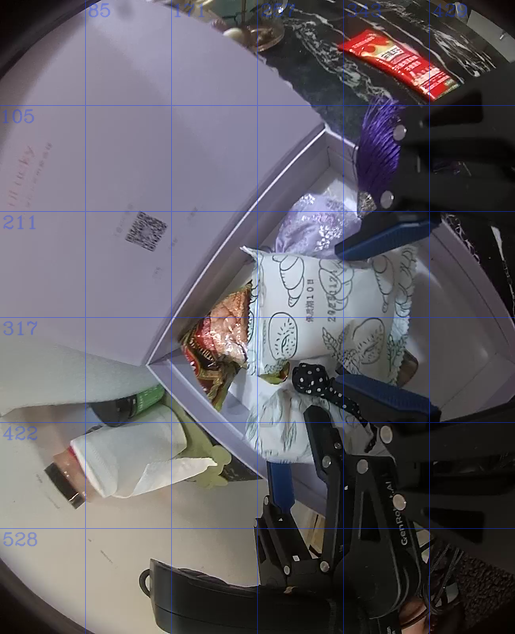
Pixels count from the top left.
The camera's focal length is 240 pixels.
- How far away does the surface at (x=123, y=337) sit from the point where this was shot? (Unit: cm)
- Approx. 16.0 centimeters.
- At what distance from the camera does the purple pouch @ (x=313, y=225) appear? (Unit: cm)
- Approx. 13.9 centimeters.
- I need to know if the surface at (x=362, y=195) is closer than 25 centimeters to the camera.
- Yes.
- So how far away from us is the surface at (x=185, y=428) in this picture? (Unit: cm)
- Approx. 26.9 centimeters.
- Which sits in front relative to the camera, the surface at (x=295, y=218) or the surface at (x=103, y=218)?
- The surface at (x=103, y=218).
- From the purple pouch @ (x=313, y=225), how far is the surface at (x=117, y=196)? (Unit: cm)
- Approx. 11.4 centimeters.
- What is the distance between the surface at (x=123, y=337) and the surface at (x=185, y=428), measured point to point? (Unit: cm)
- Approx. 16.5 centimeters.
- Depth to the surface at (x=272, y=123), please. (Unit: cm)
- Approx. 10.0 centimeters.
